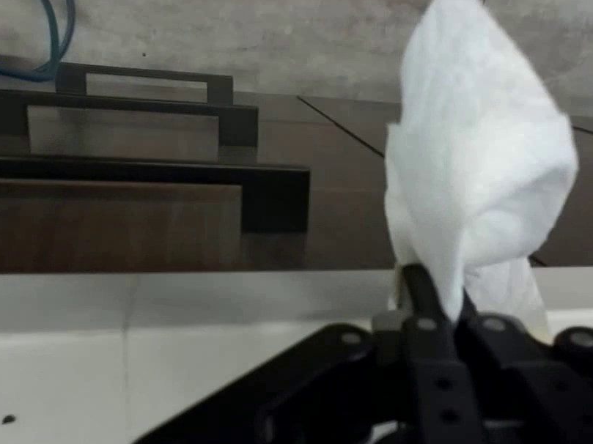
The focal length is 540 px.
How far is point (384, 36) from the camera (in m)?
0.988
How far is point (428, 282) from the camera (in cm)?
15.4
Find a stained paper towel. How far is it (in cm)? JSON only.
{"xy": [482, 163], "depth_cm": 14.4}
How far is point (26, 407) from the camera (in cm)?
15.7
